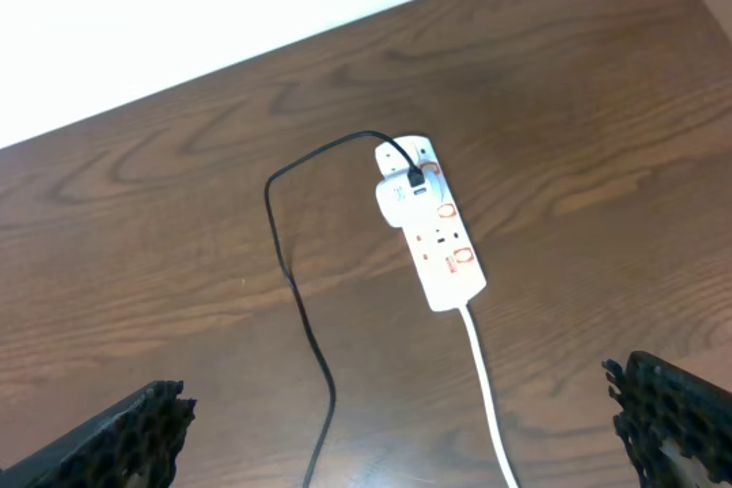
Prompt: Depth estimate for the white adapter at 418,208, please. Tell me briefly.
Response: 18.3 inches or so.

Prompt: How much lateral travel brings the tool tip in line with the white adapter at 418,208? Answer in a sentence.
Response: My estimate is 1.4 inches right.

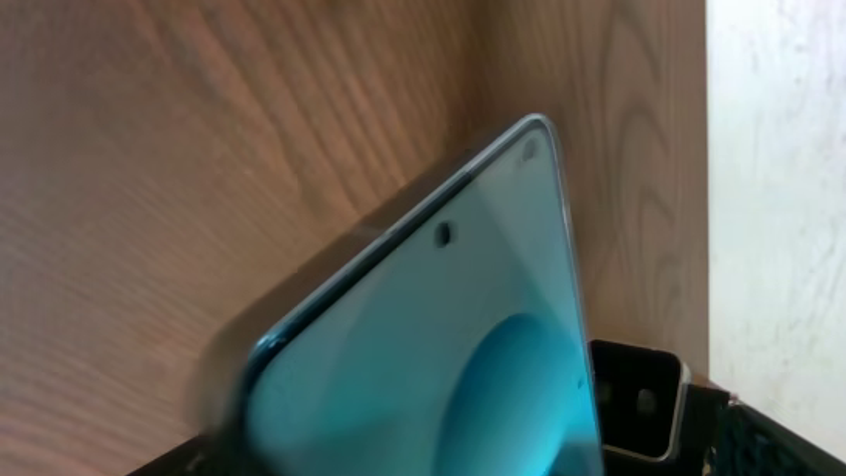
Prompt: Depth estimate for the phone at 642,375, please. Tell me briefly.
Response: 7.7 inches or so.

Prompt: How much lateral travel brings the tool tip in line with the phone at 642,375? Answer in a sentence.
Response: My estimate is 2.2 inches right.

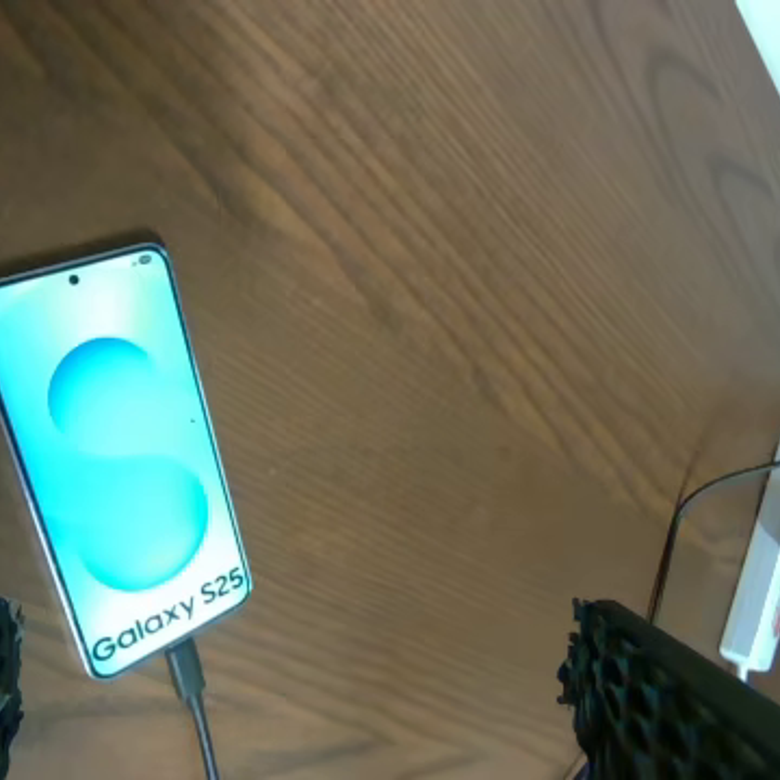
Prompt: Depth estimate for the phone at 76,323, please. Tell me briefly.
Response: 9.0 inches or so.

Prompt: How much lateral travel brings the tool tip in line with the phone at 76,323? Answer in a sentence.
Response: My estimate is 2.7 inches left.

